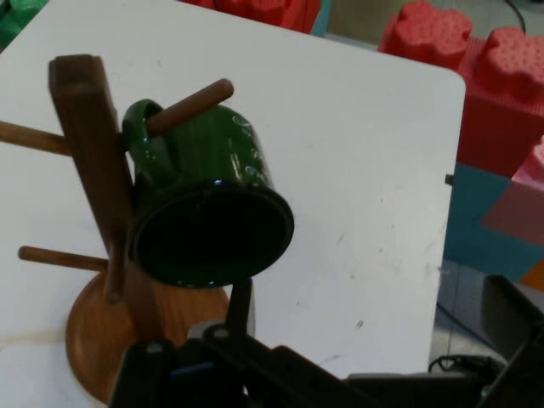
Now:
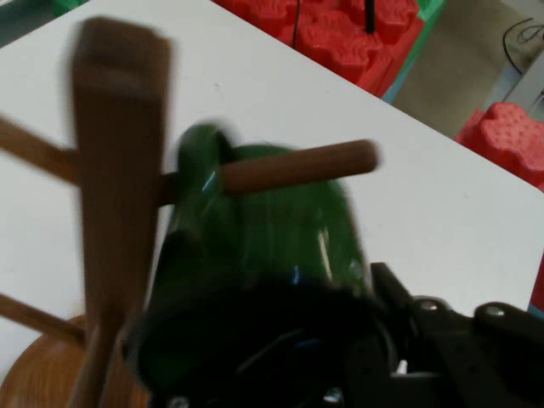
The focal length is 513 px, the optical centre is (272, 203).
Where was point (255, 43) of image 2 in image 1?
[179, 15]
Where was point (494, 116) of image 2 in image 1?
[405, 17]
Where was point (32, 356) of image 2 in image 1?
[80, 304]
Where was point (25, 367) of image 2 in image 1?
[77, 313]
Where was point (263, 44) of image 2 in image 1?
[187, 14]
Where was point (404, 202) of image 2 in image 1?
[337, 114]
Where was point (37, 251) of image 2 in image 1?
[57, 233]
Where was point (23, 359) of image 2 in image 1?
[74, 308]
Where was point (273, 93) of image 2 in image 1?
[206, 55]
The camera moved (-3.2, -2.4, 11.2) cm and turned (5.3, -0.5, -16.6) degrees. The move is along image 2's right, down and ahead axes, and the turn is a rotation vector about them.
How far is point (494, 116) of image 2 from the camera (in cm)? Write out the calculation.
Match in image 1: (405, 17)
Lens distortion: small
Without the rotation = (405, 17) rotated by (-5.3, 0.5, 16.6) degrees = (446, 113)
Disparity in x = 446 - 494 = -48 px
Pixels from centre = 446 - 272 = 174 px
Depth = (focal length * move right - pixels from centre * move ahead) / disparity = (513 * (-3.2) - 174 * 11.2) / (-48) = (-1641.6 - 1948.8) / (-48) = -3590.4 / (-48) = 74.8 cm
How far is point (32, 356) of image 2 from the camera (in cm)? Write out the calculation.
Match in image 1: (80, 304)
Lens distortion: small
Without the rotation = (80, 304) rotated by (-5.3, 0.5, 16.6) degrees = (54, 293)
Disparity in y = 293 - 356 = -63 px
Pixels from centre = 293 - 203 = 90 px
Depth = (focal length * move down - pixels from centre * move ahead) / disparity = (513 * (-2.4) - 90 * 11.2) / (-63) = (-1231.2 - 1008) / (-63) = -2239.2 / (-63) = 35.5 cm
